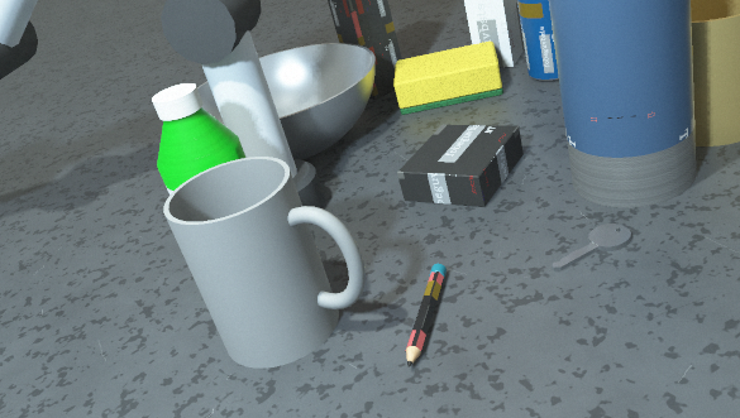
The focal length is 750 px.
Q: The box at (461,164): more than 40 cm from the lens or not? Write 1 for yes and 0 for no.
A: 1
Q: Determine the additional camera distance of pixel (216,44) over the pencil at (425,313). Answer in a sentence.
A: The depth of pixel (216,44) exceeds that of the pencil at (425,313) by 7.4 cm.
Q: In this picture, how far from the camera is pixel (305,370)? Tell me briefly.
A: Measured from the camera, pixel (305,370) is 45.6 cm away.
Q: I'd like to know which is nearer the camera: the mug at (738,58) or pixel (283,206). Answer in a sentence.
A: Of the mug at (738,58) and pixel (283,206), the lower depth value goes to pixel (283,206).
Q: Distance from the mug at (738,58) to the pencil at (425,313)? Answer in a sentence.
A: The estimated distance from the mug at (738,58) to the pencil at (425,313) is 28.9 cm.
Q: In this picture, how far from the camera is the key at (597,241)? Answer in a sentence.
A: The picture puts the key at (597,241) at a depth of 48.5 cm.
Q: So which is further, pixel (657,408) or pixel (588,249)? Answer in a sentence.
A: In this photo, of pixel (657,408) and pixel (588,249), the more distant one is pixel (588,249).
